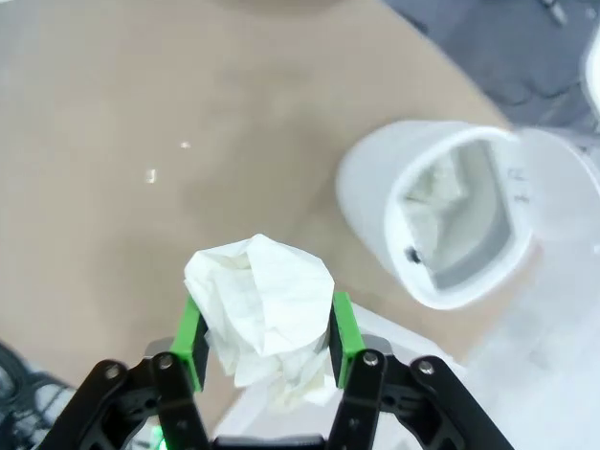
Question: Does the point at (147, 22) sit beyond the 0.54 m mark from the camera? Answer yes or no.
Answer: No

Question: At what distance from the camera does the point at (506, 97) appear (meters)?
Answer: The point at (506, 97) appears at a camera distance of 1.257 m.

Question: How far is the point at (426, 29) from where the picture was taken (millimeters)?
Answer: The z-distance from the camera to the point at (426, 29) is 1127 mm.

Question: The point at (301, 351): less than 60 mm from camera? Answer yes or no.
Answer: No

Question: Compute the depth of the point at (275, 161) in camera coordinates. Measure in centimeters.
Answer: In camera coordinates, the point at (275, 161) has a depth of 33.0 cm.

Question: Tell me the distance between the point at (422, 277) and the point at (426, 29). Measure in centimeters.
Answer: The estimated distance from the point at (426, 29) to the point at (422, 277) is 125.0 cm.

